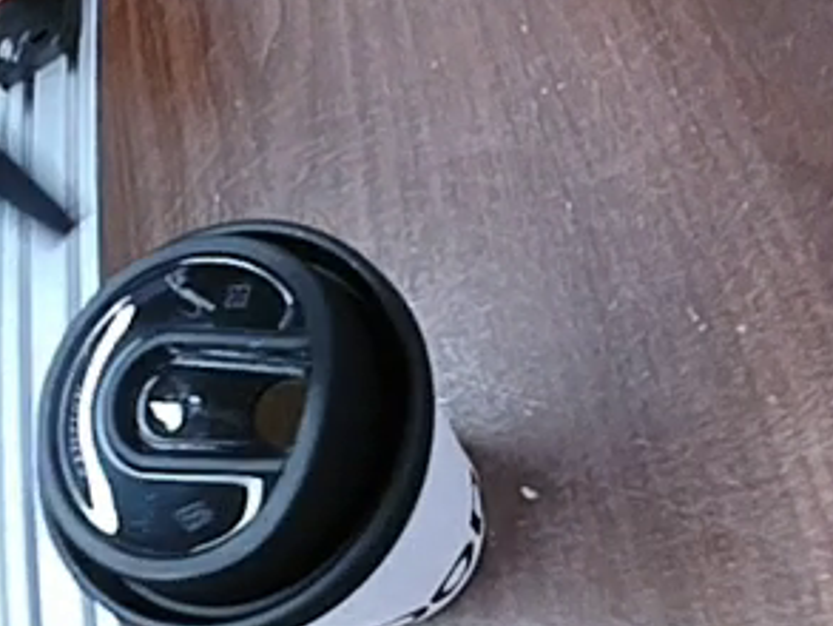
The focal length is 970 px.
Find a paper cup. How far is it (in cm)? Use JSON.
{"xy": [254, 470], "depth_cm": 17.3}
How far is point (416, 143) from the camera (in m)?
0.317
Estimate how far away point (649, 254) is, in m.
0.268
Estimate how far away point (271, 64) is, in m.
0.360
